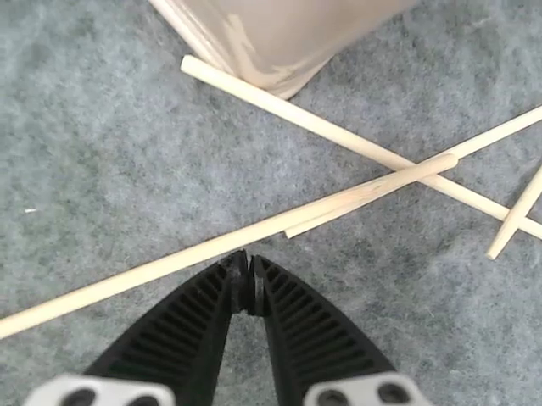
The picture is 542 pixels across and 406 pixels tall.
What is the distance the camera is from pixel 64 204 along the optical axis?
126 millimetres

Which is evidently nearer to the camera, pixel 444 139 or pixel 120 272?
pixel 120 272

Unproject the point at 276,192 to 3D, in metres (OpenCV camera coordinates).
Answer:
(0.002, -0.004, 0.144)

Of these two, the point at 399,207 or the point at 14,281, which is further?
the point at 399,207

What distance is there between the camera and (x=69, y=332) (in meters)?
0.129

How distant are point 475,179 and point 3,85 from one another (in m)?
0.180

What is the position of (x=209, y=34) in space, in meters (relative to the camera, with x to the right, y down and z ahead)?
(-0.021, -0.058, 0.133)

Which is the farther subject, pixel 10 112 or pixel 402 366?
pixel 402 366

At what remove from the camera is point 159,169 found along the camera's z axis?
133mm

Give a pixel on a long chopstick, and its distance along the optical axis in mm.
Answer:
(170, 267), 134 mm

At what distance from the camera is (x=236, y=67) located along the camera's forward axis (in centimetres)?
13.7

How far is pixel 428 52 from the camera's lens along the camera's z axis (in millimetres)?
157

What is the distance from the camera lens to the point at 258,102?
0.457ft

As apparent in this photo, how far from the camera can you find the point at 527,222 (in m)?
0.168

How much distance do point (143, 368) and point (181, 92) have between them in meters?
0.090

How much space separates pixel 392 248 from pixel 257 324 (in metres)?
0.063

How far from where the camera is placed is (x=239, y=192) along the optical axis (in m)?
0.140

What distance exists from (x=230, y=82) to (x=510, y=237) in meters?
0.134
